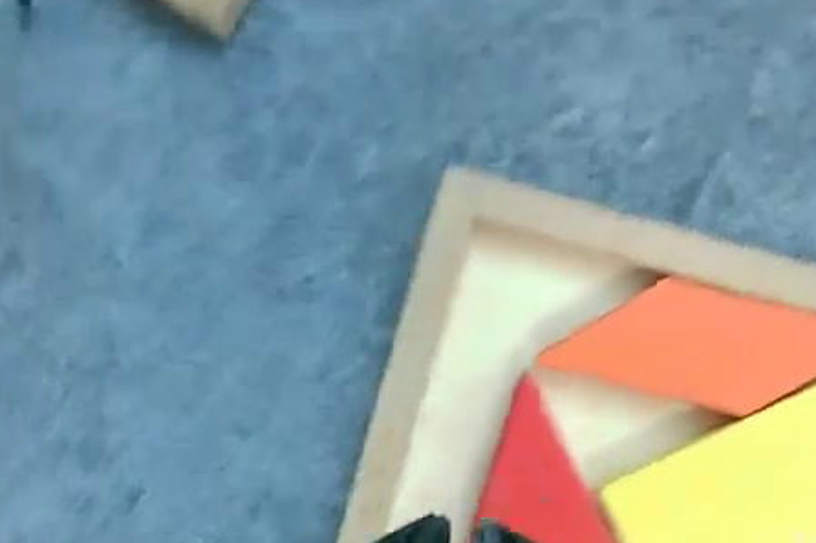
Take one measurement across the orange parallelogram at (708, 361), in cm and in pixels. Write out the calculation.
Actual span ≈ 2.7 cm
Edge pixels: (697, 407), (727, 292)
Span in pixels = sqrt((727 - 697)^2 + (407 - 292)^2) = 119 px
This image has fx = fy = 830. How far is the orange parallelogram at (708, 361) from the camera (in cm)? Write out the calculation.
Distance = focal length * actual span / span in pixels = 830 * 2.7 / 119 = 18.8 cm
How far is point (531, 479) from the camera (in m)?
0.20
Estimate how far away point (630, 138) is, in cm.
19.9
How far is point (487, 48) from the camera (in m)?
0.20
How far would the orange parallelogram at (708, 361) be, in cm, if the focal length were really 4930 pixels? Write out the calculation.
Distance = focal length * actual span / span in pixels = 4930 * 2.7 / 119 = 111.9 cm
